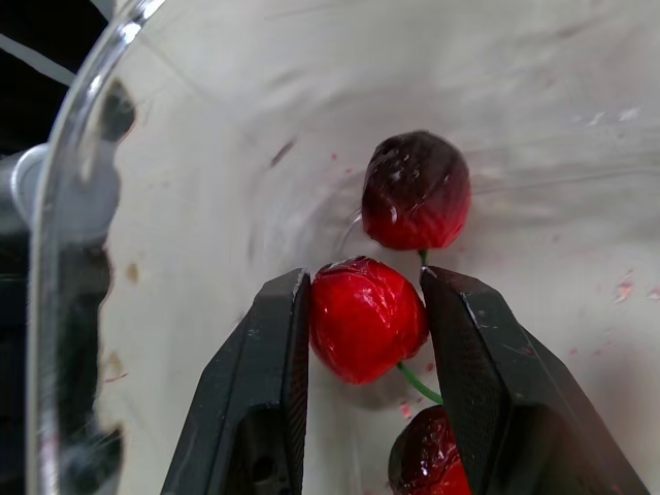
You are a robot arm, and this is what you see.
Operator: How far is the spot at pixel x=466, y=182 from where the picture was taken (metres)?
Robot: 0.101 m
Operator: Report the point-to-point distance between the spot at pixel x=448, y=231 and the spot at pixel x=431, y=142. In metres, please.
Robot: 0.023 m
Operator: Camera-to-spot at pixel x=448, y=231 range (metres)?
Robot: 0.097 m
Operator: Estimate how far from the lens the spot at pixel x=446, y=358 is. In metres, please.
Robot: 0.083 m
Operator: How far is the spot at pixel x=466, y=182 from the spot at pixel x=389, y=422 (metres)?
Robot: 0.069 m
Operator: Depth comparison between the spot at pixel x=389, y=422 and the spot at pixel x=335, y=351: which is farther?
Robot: the spot at pixel x=389, y=422
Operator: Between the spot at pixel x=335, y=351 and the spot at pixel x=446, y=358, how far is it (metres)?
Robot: 0.023 m
